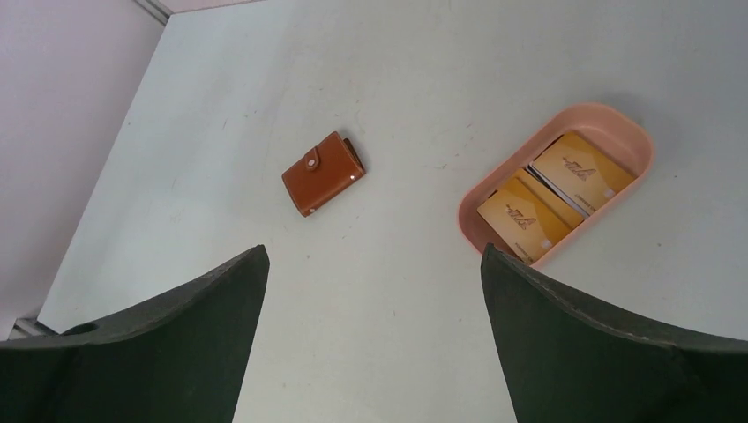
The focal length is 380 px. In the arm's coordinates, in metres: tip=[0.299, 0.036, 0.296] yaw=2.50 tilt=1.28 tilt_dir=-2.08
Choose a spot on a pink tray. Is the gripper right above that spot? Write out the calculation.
Pink tray: pixel (593, 119)
Spot straight below the gripper: (488, 315)
Error right in the picture ≈ 0.129 m
Error up in the picture ≈ 0.187 m
Picture right, in the arm's axes = (cos(yaw), sin(yaw)) = (cos(2.50), sin(2.50)) = (-0.801, 0.598)
Picture up, in the arm's axes = (-sin(yaw), cos(yaw)) = (-0.598, -0.801)
Move = error right * picture right + error up * picture up = 0.129 * (-0.801, 0.598) + 0.187 * (-0.598, -0.801) = (-0.215, -0.073) m
Target = tip + move = (0.299, 0.036) + (-0.215, -0.073) = (0.084, -0.037) m
Distance to move = sqrt((-0.215)^2 + (-0.073)^2) = 0.227 m
Lined up (within 0.02 m)? 0.227 >= 0.02, so no
